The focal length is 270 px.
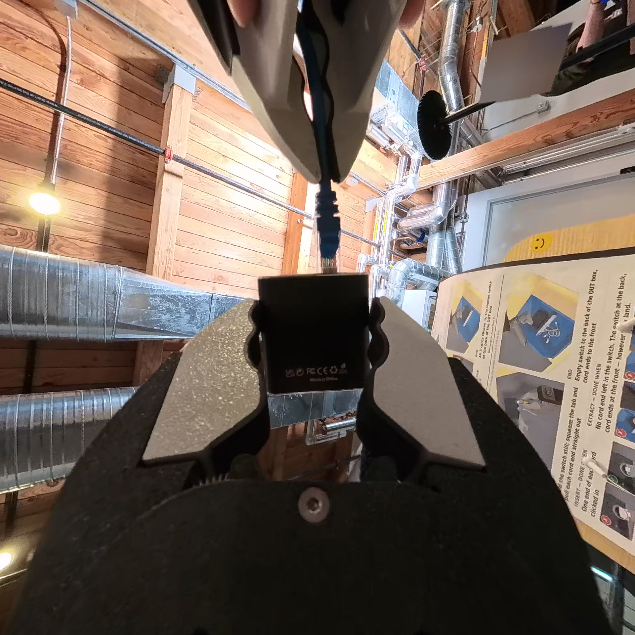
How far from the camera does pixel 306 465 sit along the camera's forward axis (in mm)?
3383

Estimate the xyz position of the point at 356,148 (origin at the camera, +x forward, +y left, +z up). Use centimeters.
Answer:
(12.1, -1.8, 7.6)

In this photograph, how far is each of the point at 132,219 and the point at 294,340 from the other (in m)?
2.513

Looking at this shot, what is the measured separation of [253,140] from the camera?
8.493 ft

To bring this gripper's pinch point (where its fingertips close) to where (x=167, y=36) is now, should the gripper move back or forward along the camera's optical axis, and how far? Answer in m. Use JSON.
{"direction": "forward", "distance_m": 1.576}

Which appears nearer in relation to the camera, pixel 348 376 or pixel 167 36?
pixel 348 376

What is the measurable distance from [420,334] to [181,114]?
2.569 metres

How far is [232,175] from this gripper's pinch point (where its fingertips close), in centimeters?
280.8

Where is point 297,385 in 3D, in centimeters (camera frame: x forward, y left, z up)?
(13.3, 1.0, -3.4)

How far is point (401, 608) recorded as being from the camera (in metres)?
0.038

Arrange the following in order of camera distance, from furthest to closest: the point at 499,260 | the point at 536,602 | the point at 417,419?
the point at 499,260 → the point at 417,419 → the point at 536,602

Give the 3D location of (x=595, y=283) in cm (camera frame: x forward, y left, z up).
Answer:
(29.3, -30.5, 3.8)

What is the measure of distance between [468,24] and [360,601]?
20.086 feet

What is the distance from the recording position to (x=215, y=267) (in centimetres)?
247.7

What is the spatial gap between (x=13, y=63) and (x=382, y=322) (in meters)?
2.856

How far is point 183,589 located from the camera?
0.040 meters

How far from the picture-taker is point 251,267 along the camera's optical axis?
2.697 metres

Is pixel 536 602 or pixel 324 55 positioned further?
pixel 324 55

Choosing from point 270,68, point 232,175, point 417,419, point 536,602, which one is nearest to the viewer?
point 536,602

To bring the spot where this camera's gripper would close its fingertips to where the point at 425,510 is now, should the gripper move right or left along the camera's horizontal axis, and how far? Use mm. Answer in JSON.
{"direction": "right", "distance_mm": 21}

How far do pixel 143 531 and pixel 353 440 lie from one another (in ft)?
12.717

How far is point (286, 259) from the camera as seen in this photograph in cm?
286.8

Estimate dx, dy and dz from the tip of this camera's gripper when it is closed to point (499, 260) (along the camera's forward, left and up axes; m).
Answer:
(3.436, -2.452, 0.763)

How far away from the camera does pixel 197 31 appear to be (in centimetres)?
171.7

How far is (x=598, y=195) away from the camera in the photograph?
292.1cm

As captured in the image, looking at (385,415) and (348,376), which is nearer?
(385,415)

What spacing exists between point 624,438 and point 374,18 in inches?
15.36
